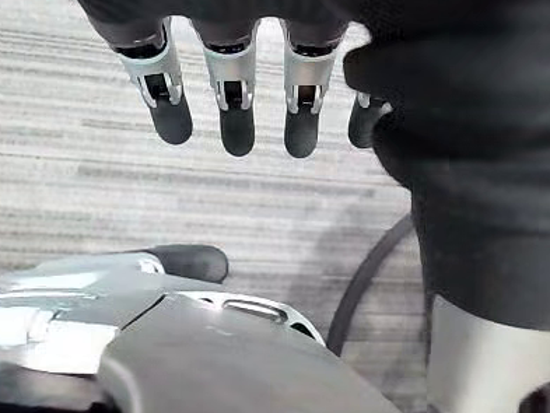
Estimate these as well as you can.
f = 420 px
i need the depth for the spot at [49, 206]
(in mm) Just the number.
543
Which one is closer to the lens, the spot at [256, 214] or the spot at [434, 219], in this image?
spot at [434, 219]
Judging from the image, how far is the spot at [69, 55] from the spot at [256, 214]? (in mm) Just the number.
322
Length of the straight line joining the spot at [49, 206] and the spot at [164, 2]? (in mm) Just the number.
517
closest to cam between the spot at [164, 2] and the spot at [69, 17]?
spot at [164, 2]
